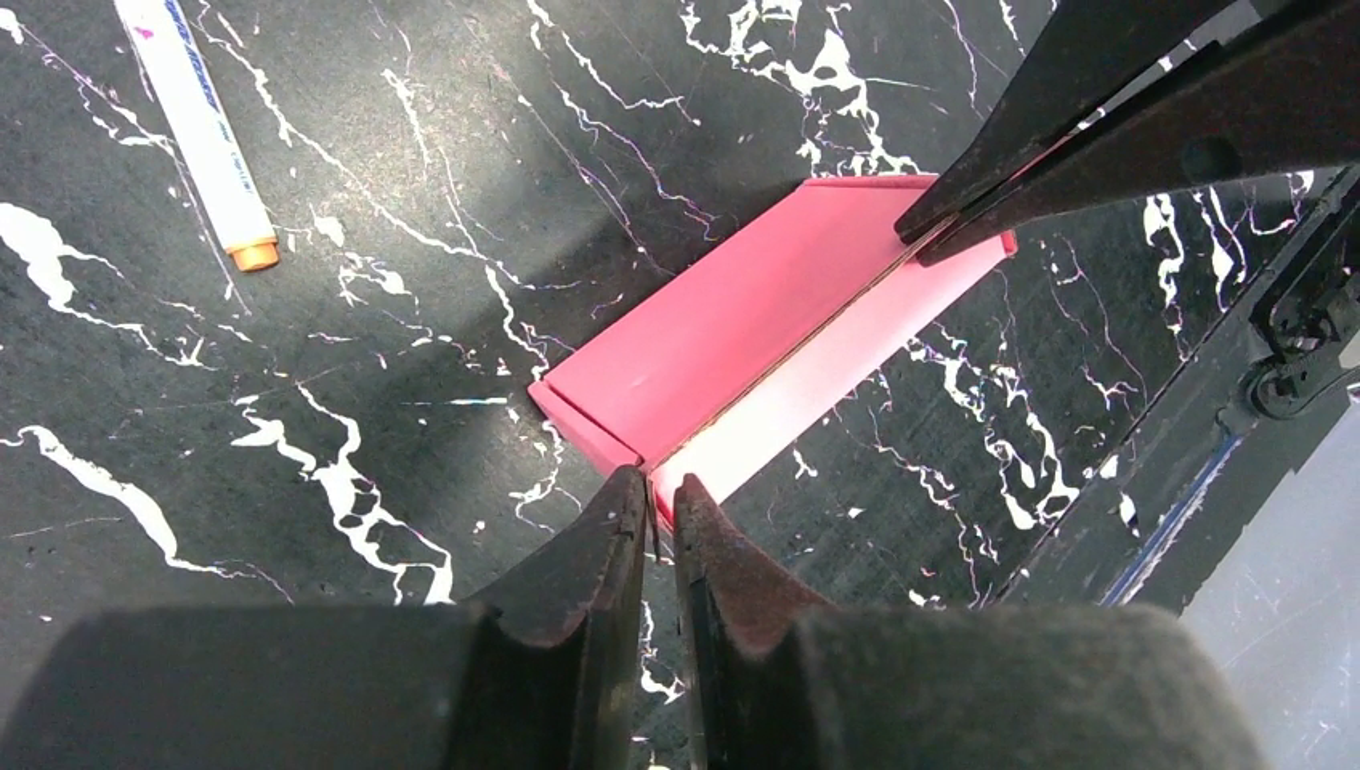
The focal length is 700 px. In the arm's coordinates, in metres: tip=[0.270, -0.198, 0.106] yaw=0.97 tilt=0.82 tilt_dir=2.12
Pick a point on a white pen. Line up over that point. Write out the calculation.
White pen: at (257, 247)
Where the gripper would land: (612, 446)
Gap right in the image ≈ -0.081 m
Gap up in the image ≈ 0.050 m
Image right, in the arm's axes = (cos(yaw), sin(yaw)) = (cos(0.97), sin(0.97)) = (0.565, 0.825)
Image up, in the arm's axes = (-sin(yaw), cos(yaw)) = (-0.825, 0.565)
Move = gap right × image right + gap up × image up = -0.081 × (0.565, 0.825) + 0.050 × (-0.825, 0.565) = (-0.087, -0.039) m
Goal = tip + move = (0.270, -0.198) + (-0.087, -0.039) = (0.183, -0.237) m
Length of the move = √((-0.087)² + (-0.039)²) = 0.095 m
Lined up before moving (within 0.02 m)? 0.095 ≥ 0.02, so no
